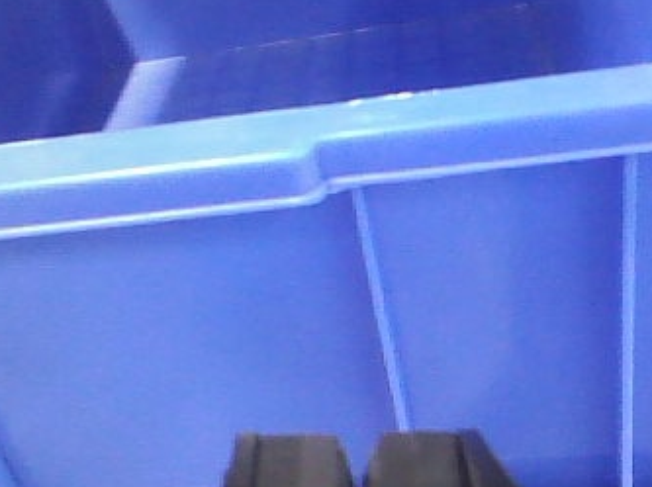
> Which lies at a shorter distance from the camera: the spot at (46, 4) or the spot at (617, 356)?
The spot at (617, 356)
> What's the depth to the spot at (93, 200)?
Roughly 238 millimetres
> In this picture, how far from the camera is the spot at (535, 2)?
Roughly 659 millimetres
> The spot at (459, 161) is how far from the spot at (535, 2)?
Roughly 466 millimetres
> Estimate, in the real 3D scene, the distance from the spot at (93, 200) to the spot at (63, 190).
Roughly 7 millimetres
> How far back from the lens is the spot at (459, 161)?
Roughly 231 millimetres
